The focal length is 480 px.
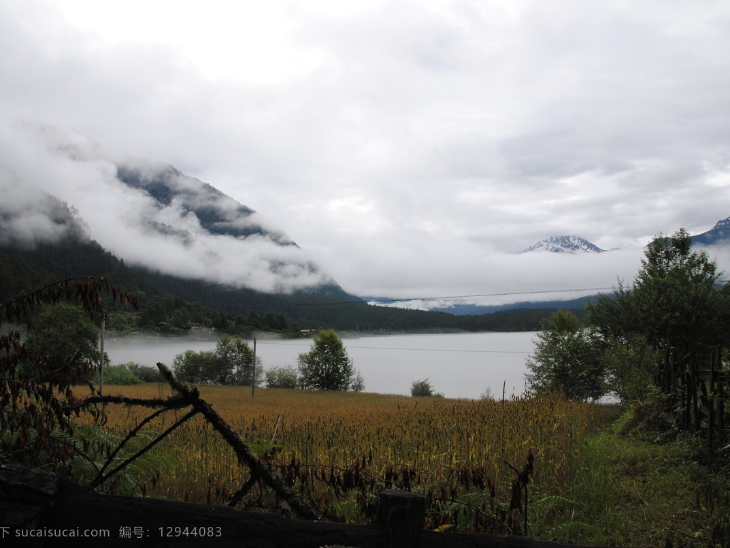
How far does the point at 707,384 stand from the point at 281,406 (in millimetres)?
25420

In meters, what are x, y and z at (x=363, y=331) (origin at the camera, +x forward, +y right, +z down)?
(71.12, -0.22, 8.57)

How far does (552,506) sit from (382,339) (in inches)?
2373

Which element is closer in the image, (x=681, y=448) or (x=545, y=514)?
(x=545, y=514)

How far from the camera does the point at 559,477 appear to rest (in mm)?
5956

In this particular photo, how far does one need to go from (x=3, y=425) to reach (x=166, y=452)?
341cm

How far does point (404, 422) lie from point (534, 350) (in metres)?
34.6

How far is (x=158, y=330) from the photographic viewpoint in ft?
138

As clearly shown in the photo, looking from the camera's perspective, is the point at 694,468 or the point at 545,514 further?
the point at 694,468

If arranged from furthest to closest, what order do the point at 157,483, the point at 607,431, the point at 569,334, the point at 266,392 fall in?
the point at 266,392
the point at 569,334
the point at 607,431
the point at 157,483

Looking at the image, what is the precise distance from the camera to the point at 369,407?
2567 cm

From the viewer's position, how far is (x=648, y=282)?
34603 mm

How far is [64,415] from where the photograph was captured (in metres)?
3.51

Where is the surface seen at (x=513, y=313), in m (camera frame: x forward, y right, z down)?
(66.20, 20.64, 5.50)

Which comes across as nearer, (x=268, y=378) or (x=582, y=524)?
(x=582, y=524)

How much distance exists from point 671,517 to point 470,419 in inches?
155

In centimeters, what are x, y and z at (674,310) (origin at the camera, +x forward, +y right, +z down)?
(3107, 2007, 235)

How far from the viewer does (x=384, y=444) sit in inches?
250

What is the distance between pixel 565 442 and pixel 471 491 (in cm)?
299

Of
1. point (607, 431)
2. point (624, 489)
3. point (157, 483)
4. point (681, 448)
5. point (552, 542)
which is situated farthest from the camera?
point (607, 431)

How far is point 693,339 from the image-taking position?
31110 mm

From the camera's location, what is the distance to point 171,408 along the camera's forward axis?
2.36 meters

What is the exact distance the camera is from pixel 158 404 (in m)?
2.45
